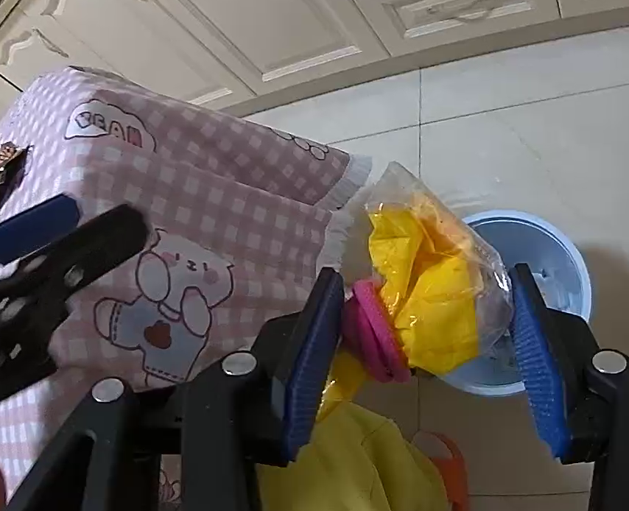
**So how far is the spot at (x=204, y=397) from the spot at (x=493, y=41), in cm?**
101.6 centimeters.

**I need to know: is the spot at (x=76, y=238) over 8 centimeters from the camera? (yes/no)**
Yes.

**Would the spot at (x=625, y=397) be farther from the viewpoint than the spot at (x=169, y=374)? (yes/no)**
No.

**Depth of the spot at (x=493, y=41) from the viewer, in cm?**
86.8 centimeters.

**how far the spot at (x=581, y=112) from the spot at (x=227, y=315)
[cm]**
80.4 centimeters.

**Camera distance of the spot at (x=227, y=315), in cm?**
34.3 centimeters.

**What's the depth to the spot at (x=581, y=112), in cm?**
76.8 centimeters.

